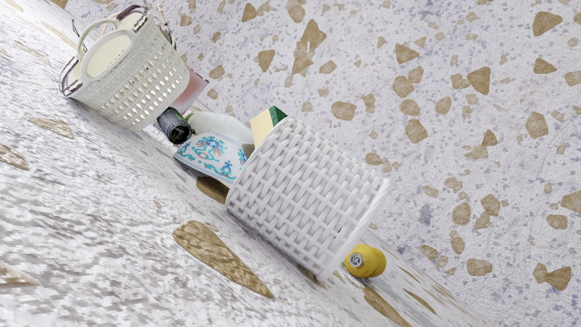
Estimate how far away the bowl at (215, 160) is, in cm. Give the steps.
Endpoints: (186, 140), (241, 168)
Physical size: about 11.5 cm
Apparent size = sqrt((241 - 186)^2 + (168 - 140)^2) = 62 px
Focal length: about 420 px
Distance = focal length * physical size / apparent size = 420 * 11.5 / 62 = 77.9 cm
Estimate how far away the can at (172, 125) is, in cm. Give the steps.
Endpoints: (162, 112), (186, 140)
Physical size: about 8.0 cm
Apparent size = sqrt((186 - 162)^2 + (140 - 112)^2) = 37 px
Distance = focal length * physical size / apparent size = 420 * 8.0 / 37 = 90.8 cm
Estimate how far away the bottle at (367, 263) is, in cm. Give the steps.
Endpoints: (343, 262), (386, 262)
Physical size: about 9.2 cm
Apparent size = 386 - 343 = 43 px
Distance = focal length * physical size / apparent size = 420 * 9.2 / 43 = 89.9 cm
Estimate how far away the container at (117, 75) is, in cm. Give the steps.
Endpoints: (64, 95), (149, 10)
Physical size: about 20.2 cm
Apparent size = sqrt((149 - 64)^2 + (95 - 10)^2) = 120 px
Distance = focal length * physical size / apparent size = 420 * 20.2 / 120 = 70.7 cm
